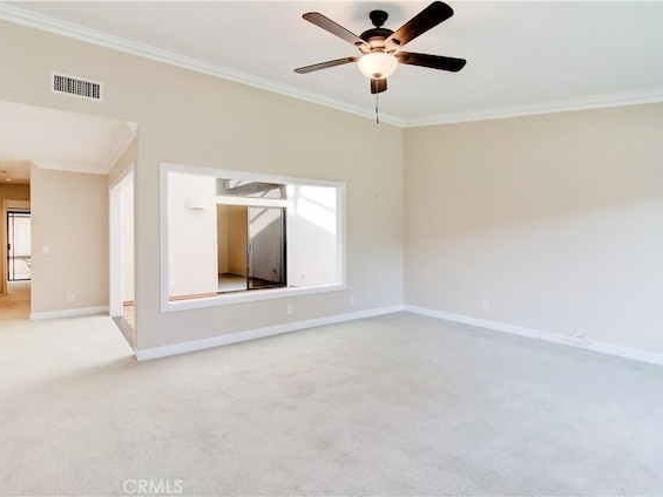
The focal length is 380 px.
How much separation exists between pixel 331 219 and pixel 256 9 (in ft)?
16.9

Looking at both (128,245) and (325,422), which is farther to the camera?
(128,245)

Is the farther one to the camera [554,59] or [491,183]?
[491,183]

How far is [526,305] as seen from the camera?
16.4 ft

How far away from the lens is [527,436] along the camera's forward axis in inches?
98.2

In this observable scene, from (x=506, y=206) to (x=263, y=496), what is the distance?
4587 mm

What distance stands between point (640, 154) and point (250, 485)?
194 inches

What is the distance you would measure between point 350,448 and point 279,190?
22.3 ft

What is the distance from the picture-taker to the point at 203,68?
4157 mm

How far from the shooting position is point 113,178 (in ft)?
19.5

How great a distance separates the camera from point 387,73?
2.99 m

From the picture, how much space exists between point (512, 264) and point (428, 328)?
4.68ft

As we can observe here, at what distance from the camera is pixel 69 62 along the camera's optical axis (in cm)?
347

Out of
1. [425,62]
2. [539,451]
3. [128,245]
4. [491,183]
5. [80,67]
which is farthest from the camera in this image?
[128,245]

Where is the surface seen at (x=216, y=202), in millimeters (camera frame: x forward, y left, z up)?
(7982, 2358, 955)

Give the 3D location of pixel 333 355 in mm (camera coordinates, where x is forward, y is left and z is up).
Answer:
(4122, -30, -1154)

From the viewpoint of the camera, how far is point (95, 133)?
4304mm

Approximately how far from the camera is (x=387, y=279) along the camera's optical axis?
616 cm

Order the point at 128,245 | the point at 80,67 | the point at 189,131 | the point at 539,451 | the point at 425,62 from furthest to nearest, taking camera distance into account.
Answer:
the point at 128,245 > the point at 189,131 > the point at 80,67 > the point at 425,62 > the point at 539,451

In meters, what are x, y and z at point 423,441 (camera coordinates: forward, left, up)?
(2.45, -0.59, -1.24)

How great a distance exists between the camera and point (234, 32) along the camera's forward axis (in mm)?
3401

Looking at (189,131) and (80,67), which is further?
(189,131)

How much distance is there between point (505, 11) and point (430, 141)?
307 cm
